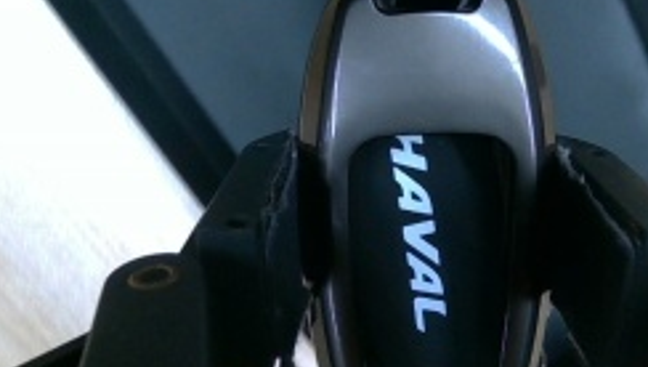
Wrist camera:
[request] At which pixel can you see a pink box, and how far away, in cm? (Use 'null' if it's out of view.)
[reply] null
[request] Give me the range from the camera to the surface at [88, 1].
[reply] 18.0 centimeters.
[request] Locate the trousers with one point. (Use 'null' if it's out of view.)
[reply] null
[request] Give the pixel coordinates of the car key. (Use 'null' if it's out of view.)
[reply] [418, 227]
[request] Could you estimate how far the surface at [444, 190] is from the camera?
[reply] 8.8 centimeters.
